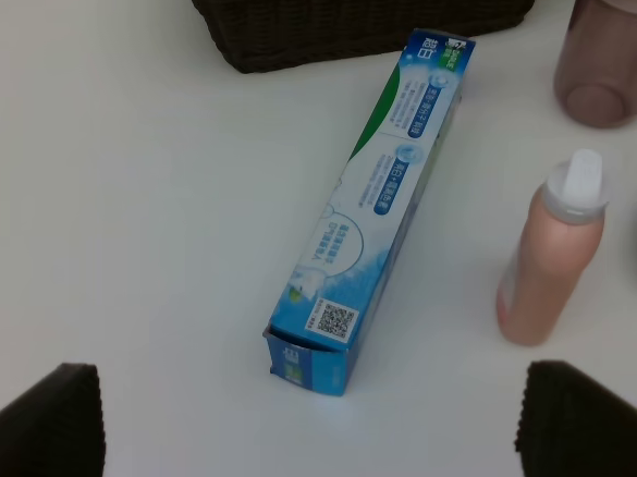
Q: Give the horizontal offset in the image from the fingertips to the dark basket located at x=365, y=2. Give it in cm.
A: right by 4.7 cm
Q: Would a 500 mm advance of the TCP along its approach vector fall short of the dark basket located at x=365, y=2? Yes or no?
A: no
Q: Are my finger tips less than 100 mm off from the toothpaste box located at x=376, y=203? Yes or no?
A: no
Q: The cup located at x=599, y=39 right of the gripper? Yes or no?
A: yes
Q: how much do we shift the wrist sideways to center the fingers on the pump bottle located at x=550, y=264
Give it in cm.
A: right by 11.3 cm
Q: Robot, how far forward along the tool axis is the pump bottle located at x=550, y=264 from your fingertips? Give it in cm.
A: 16.6 cm
